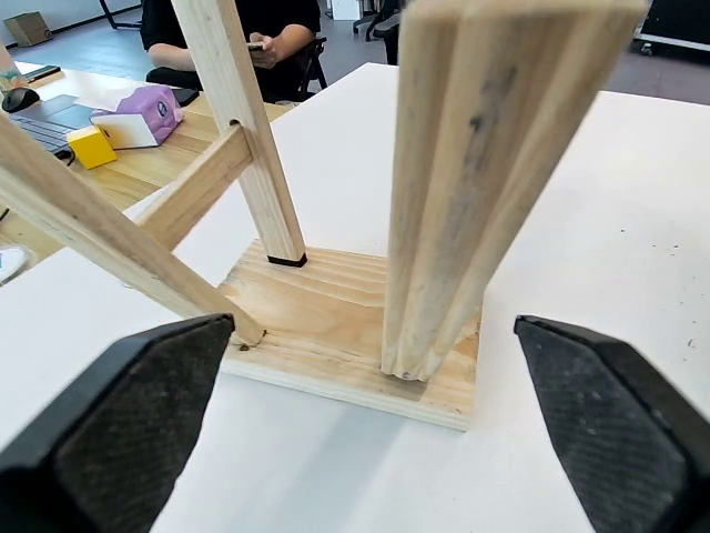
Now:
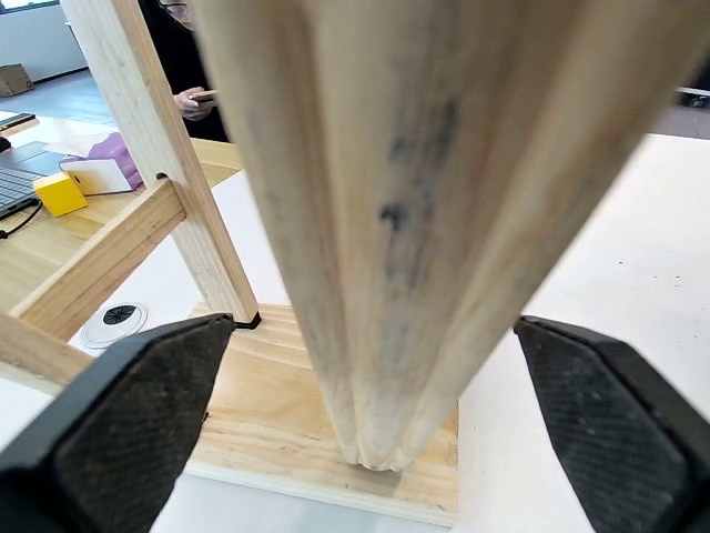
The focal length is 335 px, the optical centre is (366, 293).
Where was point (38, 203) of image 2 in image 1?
[70, 156]
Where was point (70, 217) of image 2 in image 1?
[101, 169]
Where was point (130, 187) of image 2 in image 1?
[156, 142]
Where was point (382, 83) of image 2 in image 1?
moved
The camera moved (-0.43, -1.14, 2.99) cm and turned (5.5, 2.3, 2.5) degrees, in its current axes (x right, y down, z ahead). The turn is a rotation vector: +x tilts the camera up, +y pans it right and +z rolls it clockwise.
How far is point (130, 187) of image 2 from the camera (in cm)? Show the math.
Same point in image 1: (156, 142)
Lens distortion: small
Without the rotation = (156, 142) rotated by (-5.5, -2.3, -2.5) degrees = (139, 185)
Disparity in x = 139 − 130 = 9 px, too small to triangulate
Depth ≈ 59.1 cm
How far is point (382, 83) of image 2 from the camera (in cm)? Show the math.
Same point in image 1: it moved, so can't triangulate
Depth ≈ 4.3 cm
